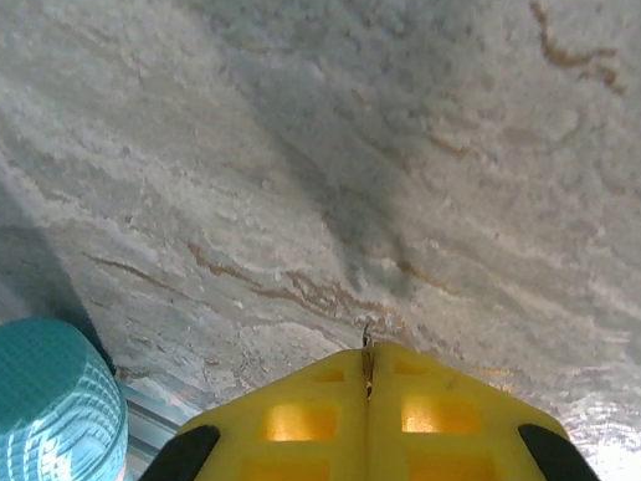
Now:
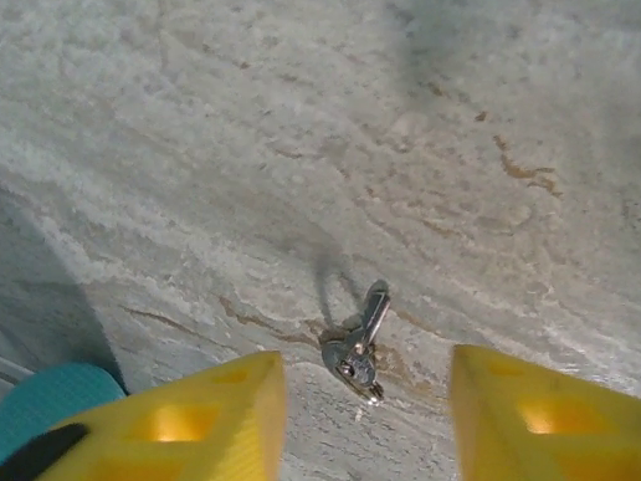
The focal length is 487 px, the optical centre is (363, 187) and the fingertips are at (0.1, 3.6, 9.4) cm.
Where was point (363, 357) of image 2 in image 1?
[357, 318]
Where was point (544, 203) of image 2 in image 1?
[600, 104]
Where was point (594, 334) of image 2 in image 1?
out of view
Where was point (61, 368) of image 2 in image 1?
[24, 323]
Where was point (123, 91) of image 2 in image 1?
out of view
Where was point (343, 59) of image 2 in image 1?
out of view
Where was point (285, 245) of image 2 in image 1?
[257, 175]
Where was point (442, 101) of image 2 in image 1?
out of view
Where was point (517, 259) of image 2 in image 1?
[556, 188]
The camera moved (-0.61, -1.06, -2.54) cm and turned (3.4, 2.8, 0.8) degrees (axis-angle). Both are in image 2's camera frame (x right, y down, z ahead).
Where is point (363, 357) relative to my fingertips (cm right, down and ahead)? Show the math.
Match in image 1: (357, 318)
Lens distortion: small
Without the rotation = (357, 318) rotated by (-3.4, -2.8, -0.8) degrees = (335, 350)
Shift in x = 335 - 363 = -28 px
Pixels from centre = 335 - 363 = -28 px
Depth = (focal length * move right - pixels from centre * move ahead) / shift = (487 * (-0.61) - (-28) * (-2.54)) / (-28) = (-297.07 - 71.12) / (-28) = -368.19 / (-28) = 13.1 cm
Right of the camera = (x - centre x) * depth / focal length = (363 - 363) * 13.1 / 487 = 0.0 cm
Down from the camera = (y - centre y) * depth / focal length = (357 - 187) * 13.1 / 487 = 4.6 cm
Offset = (right, down, depth) - fingertips = (0.0, 4.6, 13.1) - (0.1, 3.6, 9.4) = (-0.1, 1.0, 3.7) cm
Between the fingers? no
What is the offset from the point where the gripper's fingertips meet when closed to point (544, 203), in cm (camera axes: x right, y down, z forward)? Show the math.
Match in image 1: (600, 104)
Lens distortion: small
Without the rotation = (600, 104) rotated by (-3.4, -2.8, -0.8) degrees = (568, 132)
Shift in y = 132 - 203 = -71 px
Pixels from centre = 132 - 187 = -55 px
Depth = (focal length * move down - pixels from centre * move ahead) / shift = (487 * (-1.06) - (-55) * (-2.54)) / (-71) = (-516.22 - 139.7) / (-71) = -655.92 / (-71) = 9.2 cm
Right of the camera = (x - centre x) * depth / focal length = (544 - 363) * 9.2 / 487 = 3.4 cm
Down from the camera = (y - centre y) * depth / focal length = (203 - 187) * 9.2 / 487 = 0.3 cm
Offset = (right, down, depth) - fingertips = (3.4, 0.3, 9.2) - (0.1, 3.6, 9.4) = (3.3, -3.3, -0.2) cm
Between the fingers? no
